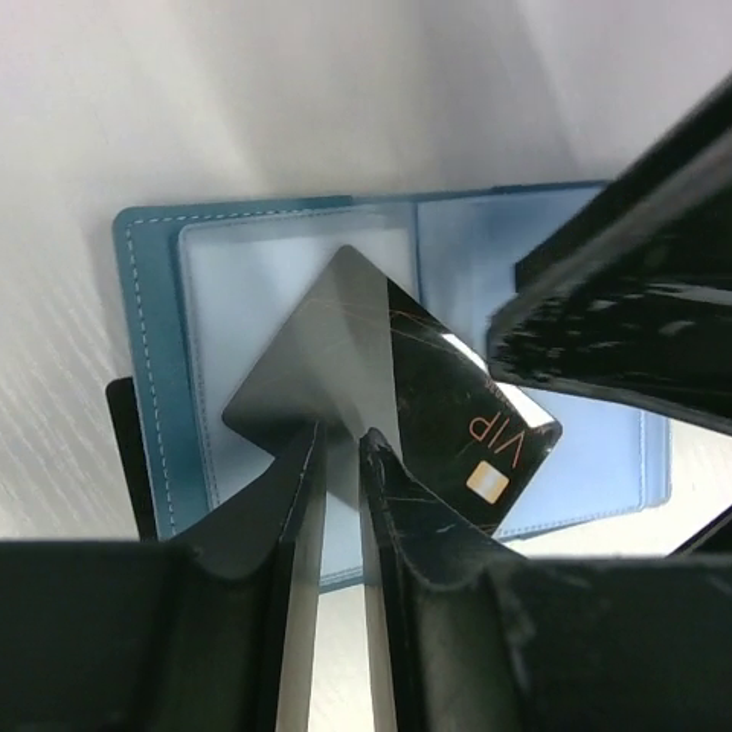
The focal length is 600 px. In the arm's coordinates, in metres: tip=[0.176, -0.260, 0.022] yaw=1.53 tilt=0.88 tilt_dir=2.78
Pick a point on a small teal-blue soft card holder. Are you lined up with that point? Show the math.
Small teal-blue soft card holder: at (215, 275)
Spot straight below the gripper: (328, 438)
Error right in the picture ≈ -0.028 m
Error up in the picture ≈ 0.042 m
Picture right, in the arm's axes = (cos(yaw), sin(yaw)) = (cos(1.53), sin(1.53)) = (0.041, 0.999)
Picture up, in the arm's axes = (-sin(yaw), cos(yaw)) = (-0.999, 0.041)
Move = error right × picture right + error up × picture up = -0.028 × (0.041, 0.999) + 0.042 × (-0.999, 0.041) = (-0.043, -0.026) m
Target = tip + move = (0.176, -0.260) + (-0.043, -0.026) = (0.133, -0.286) m
Length of the move = √((-0.043)² + (-0.026)²) = 0.050 m
Lined up (within 0.02 m)? 0.050 ≥ 0.02, so no
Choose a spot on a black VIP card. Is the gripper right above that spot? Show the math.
Black VIP card: at (359, 359)
Spot straight below the gripper: (328, 438)
Error right in the picture ≈ 0.008 m
Error up in the picture ≈ 0.020 m
Picture right, in the arm's axes = (cos(yaw), sin(yaw)) = (cos(1.53), sin(1.53)) = (0.041, 0.999)
Picture up, in the arm's axes = (-sin(yaw), cos(yaw)) = (-0.999, 0.041)
Move = error right × picture right + error up × picture up = 0.008 × (0.041, 0.999) + 0.020 × (-0.999, 0.041) = (-0.020, 0.009) m
Target = tip + move = (0.176, -0.260) + (-0.020, 0.009) = (0.156, -0.251) m
Length of the move = √((-0.020)² + 0.009²) = 0.022 m
Lined up (within 0.02 m)? 0.022 ≥ 0.02, so no
